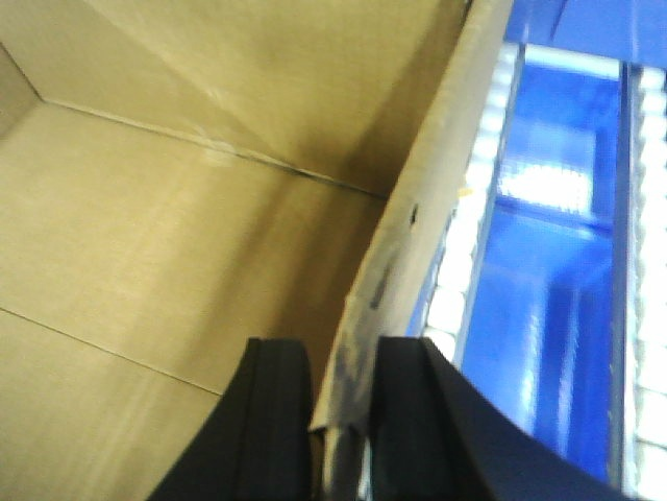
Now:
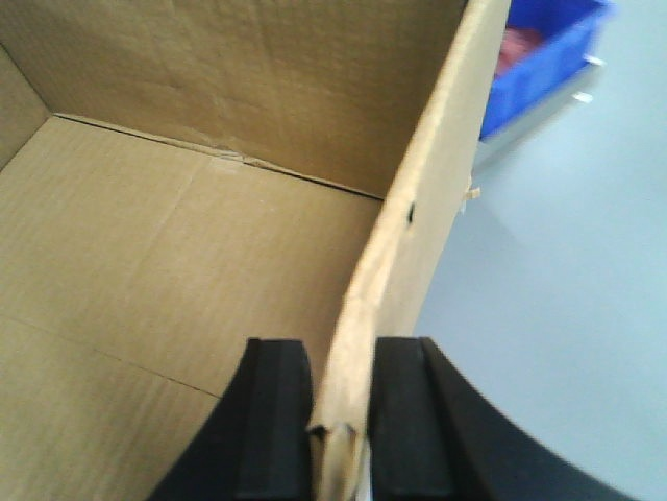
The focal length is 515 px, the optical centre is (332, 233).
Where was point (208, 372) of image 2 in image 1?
[204, 360]
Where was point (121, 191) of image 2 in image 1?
[113, 178]
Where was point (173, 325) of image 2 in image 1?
[168, 313]
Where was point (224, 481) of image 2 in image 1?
on the gripper
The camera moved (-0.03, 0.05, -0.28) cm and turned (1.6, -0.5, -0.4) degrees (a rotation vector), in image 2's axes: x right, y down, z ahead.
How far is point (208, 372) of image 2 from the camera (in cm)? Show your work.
In image 1: (204, 360)
Lens distortion: small
Corrected for the turn = (204, 360) rotated by (-1.6, 0.5, 0.4) degrees = (207, 374)
Parallax in y = 374 - 372 = 2 px, too small to triangulate
Depth by eye: about 29.2 cm
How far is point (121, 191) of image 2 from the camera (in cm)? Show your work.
In image 1: (113, 178)
Lens distortion: small
Corrected for the turn = (113, 178) rotated by (-1.6, 0.5, 0.4) degrees = (119, 191)
Parallax in x = 119 - 121 = -2 px, too small to triangulate
Depth by eye: about 36.1 cm
